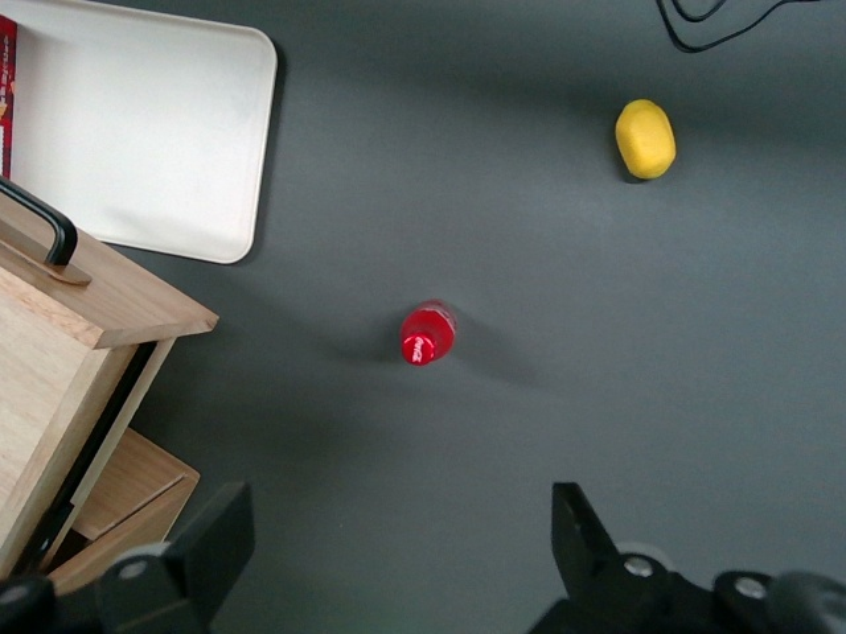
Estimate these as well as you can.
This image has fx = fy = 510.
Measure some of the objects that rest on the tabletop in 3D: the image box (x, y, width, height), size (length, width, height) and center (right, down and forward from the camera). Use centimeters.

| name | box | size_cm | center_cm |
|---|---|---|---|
| red bottle | [401, 300, 55, 66] | [4.6, 3.9, 18.9] | [0.9, 0.9, 51.1] |

